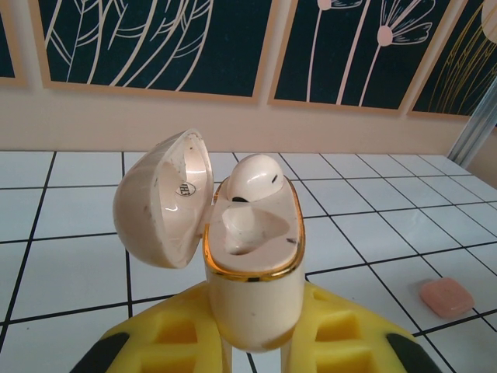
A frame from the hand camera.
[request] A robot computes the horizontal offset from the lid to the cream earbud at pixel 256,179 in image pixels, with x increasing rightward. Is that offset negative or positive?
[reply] Positive.
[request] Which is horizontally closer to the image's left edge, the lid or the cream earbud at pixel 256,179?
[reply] The lid.
